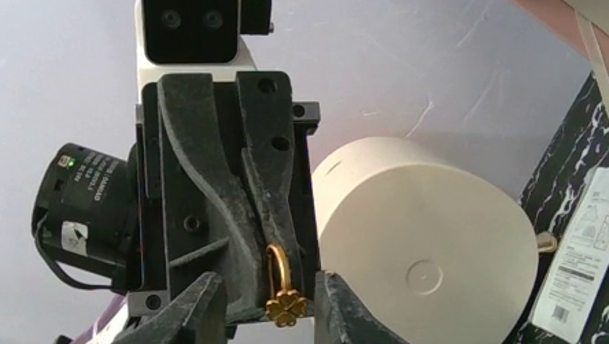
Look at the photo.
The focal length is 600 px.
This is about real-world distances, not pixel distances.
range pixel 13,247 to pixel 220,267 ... 72 centimeters
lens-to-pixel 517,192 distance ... 80 centimeters
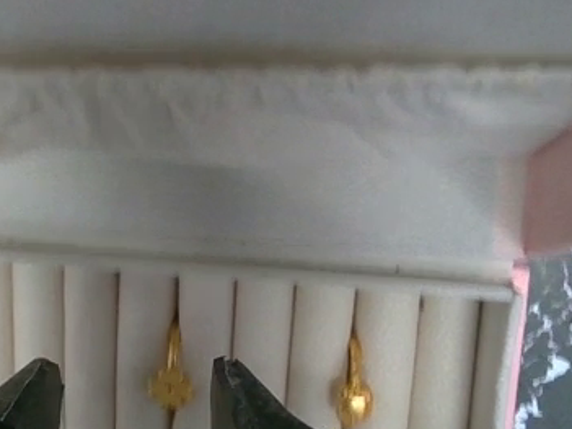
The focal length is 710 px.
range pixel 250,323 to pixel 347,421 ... 3 centimeters
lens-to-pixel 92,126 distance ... 11 centimeters
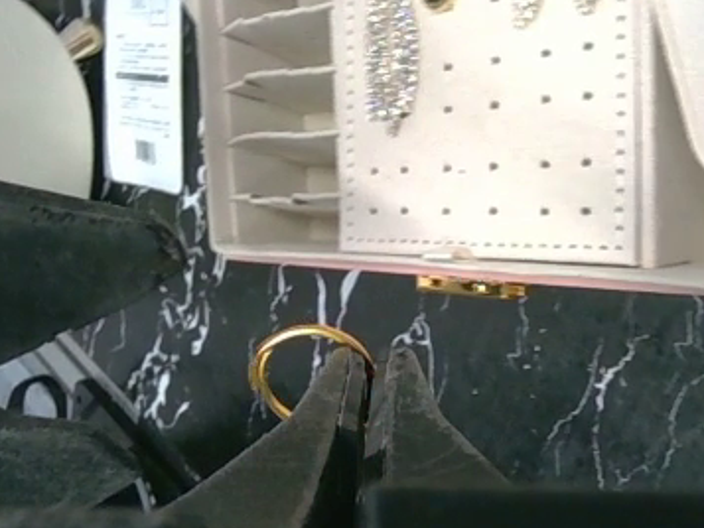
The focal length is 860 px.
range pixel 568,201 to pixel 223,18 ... 16 centimeters
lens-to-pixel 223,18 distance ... 31 centimeters
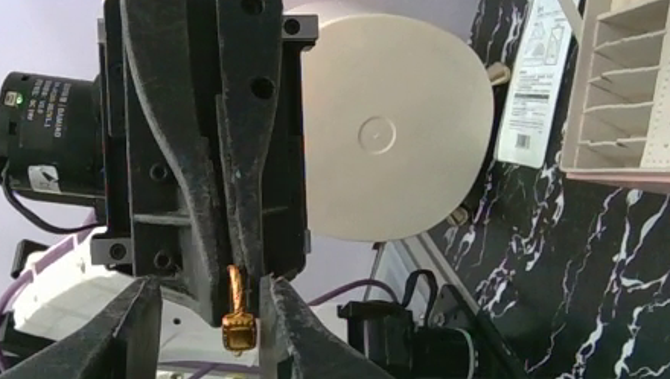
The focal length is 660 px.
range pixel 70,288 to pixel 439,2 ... 59 centimeters
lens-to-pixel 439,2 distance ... 84 centimeters
